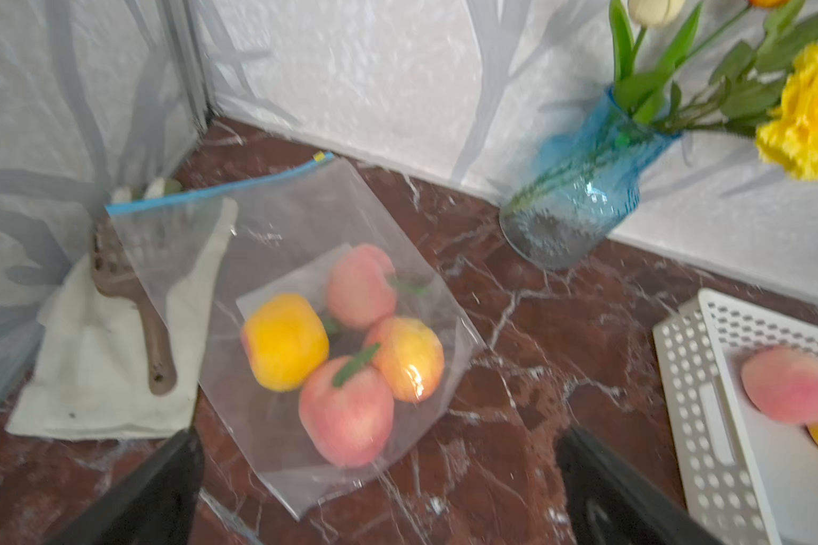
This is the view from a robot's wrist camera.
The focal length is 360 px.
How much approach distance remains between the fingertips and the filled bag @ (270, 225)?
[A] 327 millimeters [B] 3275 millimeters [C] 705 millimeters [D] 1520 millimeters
[A] 327 millimeters
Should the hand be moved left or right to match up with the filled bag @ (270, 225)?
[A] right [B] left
[B] left
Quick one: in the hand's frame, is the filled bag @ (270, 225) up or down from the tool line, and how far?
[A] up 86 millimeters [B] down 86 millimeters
[B] down 86 millimeters
